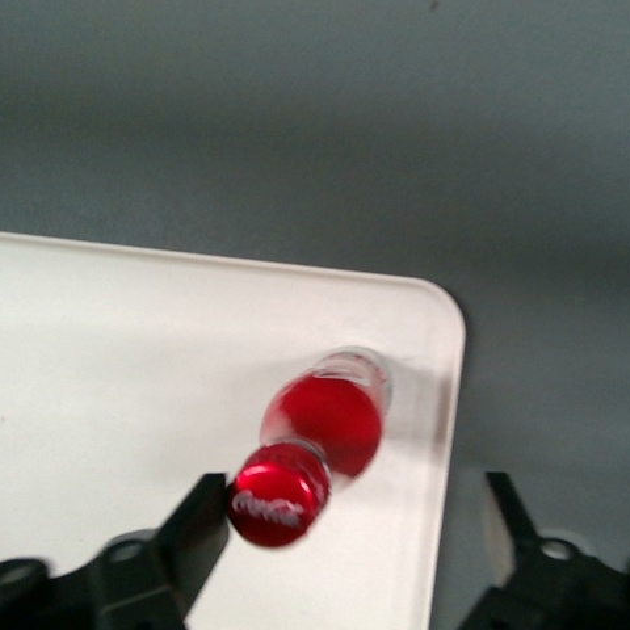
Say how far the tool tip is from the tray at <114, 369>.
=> 25.5 centimeters
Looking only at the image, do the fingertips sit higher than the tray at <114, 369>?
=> no
